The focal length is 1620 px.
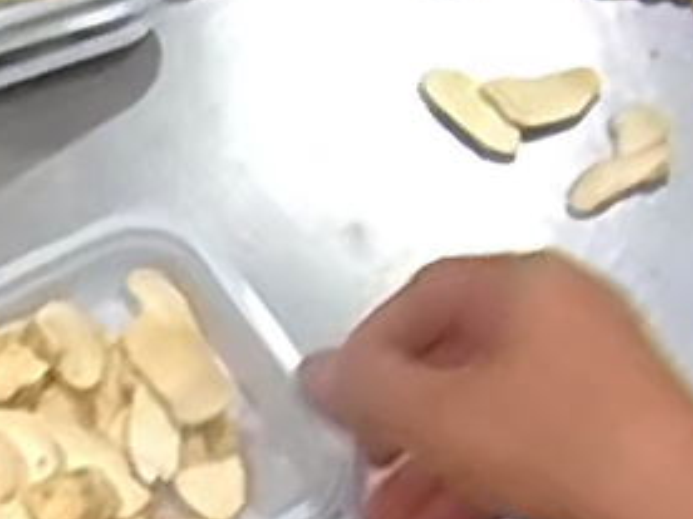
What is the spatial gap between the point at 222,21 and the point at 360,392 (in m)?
0.299

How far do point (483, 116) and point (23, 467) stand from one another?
0.914 ft

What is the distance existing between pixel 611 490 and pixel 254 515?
124mm

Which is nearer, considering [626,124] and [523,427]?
[523,427]

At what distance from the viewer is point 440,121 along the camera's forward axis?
65.6cm

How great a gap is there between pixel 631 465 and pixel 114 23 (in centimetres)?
36.0

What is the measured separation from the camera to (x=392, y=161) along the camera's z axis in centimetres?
64.8

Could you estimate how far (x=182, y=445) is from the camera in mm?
460

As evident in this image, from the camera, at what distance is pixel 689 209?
0.647 metres

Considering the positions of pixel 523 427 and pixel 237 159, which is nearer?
pixel 523 427

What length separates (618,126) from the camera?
666mm

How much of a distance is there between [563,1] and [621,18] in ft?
0.083

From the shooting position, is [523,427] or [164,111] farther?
[164,111]

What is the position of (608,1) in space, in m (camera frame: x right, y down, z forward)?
(0.112, -0.110, 0.694)

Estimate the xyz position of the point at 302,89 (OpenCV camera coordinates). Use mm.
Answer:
(-18, -70, 664)

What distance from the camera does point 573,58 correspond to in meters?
0.681

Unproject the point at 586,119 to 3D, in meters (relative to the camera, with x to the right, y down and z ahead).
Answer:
(0.098, -0.057, 0.665)

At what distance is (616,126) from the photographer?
666mm

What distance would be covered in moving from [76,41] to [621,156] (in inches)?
8.97

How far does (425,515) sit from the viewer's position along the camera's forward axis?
1.444 feet

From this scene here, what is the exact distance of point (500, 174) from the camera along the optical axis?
2.136ft
